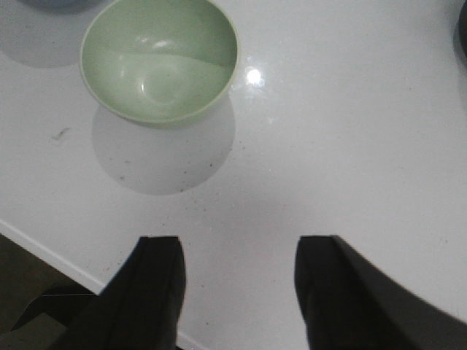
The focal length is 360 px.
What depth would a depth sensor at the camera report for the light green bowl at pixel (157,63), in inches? 14.3 inches
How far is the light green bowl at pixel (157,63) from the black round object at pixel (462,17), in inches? 12.3 inches
